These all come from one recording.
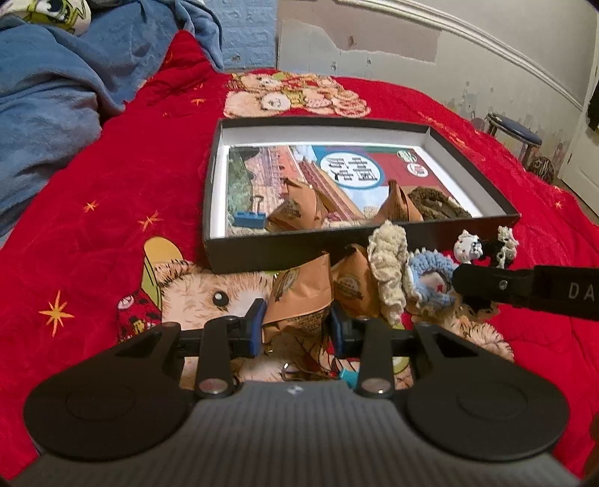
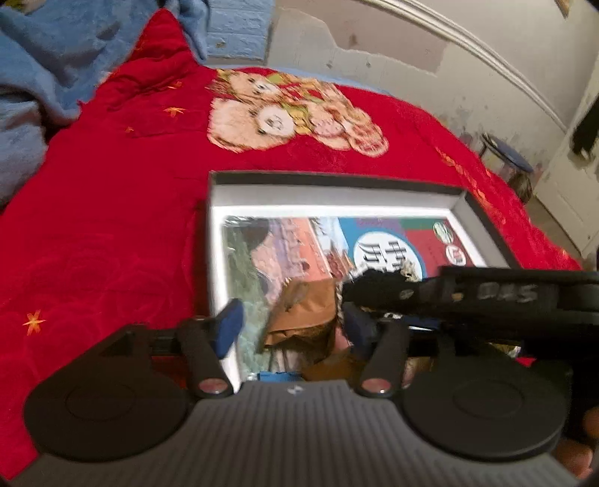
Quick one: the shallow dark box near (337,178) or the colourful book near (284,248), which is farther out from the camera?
shallow dark box
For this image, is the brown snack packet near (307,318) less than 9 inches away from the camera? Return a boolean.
True
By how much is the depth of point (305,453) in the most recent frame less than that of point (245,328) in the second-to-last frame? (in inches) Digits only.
2.4
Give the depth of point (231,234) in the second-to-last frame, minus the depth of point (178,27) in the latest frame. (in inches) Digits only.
-5.6
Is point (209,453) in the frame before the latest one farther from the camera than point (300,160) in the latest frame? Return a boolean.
False
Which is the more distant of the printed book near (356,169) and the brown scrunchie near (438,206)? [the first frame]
printed book
